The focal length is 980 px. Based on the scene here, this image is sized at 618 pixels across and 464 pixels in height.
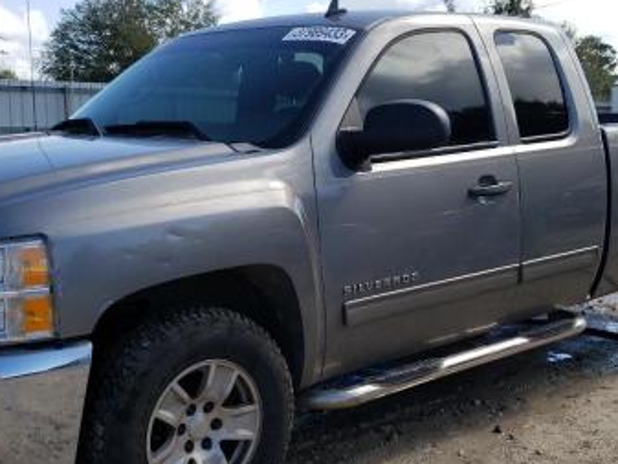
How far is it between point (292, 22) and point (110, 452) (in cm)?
222

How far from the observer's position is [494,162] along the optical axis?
4.47 meters

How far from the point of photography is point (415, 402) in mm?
5093

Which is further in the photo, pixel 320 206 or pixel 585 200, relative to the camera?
pixel 585 200

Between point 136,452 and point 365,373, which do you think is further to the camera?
point 365,373

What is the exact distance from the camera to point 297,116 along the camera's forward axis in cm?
389

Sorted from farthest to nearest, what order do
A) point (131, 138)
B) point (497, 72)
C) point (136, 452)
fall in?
point (497, 72), point (131, 138), point (136, 452)

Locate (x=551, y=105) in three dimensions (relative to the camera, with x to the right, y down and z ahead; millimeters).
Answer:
(1208, -629, 4972)

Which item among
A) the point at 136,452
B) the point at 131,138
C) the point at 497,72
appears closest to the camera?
the point at 136,452

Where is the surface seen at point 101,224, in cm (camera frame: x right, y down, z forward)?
(-65, -2, 308)

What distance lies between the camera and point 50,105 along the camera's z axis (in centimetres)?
1640

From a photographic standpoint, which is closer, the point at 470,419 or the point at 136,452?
the point at 136,452

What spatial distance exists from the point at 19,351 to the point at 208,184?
2.85ft

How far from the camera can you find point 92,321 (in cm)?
304

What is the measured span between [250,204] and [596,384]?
2904 mm

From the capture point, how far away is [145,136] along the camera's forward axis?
4.01 m

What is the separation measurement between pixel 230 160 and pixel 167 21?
2102 inches

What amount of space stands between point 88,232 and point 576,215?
2.75 m

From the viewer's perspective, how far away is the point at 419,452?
174 inches

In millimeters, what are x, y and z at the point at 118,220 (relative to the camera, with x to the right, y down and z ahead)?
(-606, -34, 3119)

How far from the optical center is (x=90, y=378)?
3.20m

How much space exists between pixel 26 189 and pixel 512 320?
2609 millimetres

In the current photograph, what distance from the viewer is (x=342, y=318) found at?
3.83 metres
